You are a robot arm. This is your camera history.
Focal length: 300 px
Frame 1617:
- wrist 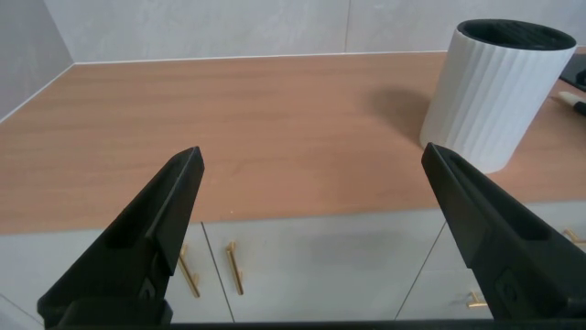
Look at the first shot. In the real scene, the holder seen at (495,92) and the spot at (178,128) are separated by 21.0 inches, point to point.
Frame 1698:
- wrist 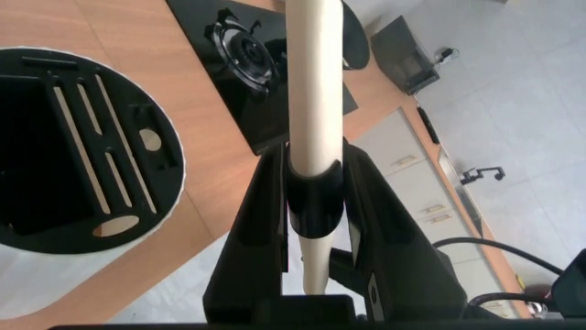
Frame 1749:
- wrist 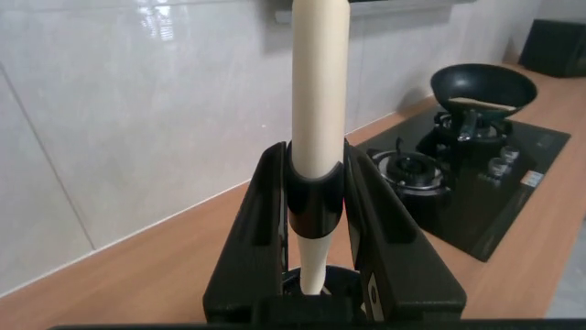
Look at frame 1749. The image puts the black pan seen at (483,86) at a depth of 39.4 inches.
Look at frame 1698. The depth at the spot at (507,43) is 77.9 inches.
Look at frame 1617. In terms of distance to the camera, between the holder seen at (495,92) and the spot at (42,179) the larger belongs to the spot at (42,179).
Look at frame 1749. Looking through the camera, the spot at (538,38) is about 58.4 inches away.
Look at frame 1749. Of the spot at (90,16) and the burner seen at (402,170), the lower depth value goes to the spot at (90,16).
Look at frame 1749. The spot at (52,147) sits 18.0 inches from the camera.
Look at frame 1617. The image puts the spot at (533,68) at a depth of 14.7 inches.
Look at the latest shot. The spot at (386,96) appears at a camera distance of 39.9 inches.
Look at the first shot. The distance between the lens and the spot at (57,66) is 30.5 inches.
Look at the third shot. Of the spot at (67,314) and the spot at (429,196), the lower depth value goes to the spot at (67,314).
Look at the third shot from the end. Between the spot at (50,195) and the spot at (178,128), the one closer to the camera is the spot at (50,195).
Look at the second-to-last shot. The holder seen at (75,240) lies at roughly 6.5 inches from the camera.
